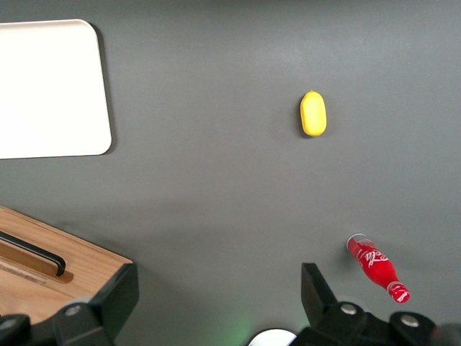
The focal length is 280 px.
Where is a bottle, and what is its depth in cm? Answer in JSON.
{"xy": [376, 268], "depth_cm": 51.1}
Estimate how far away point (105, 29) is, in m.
0.543
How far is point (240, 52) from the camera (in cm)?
54.9
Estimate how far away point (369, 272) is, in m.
0.520
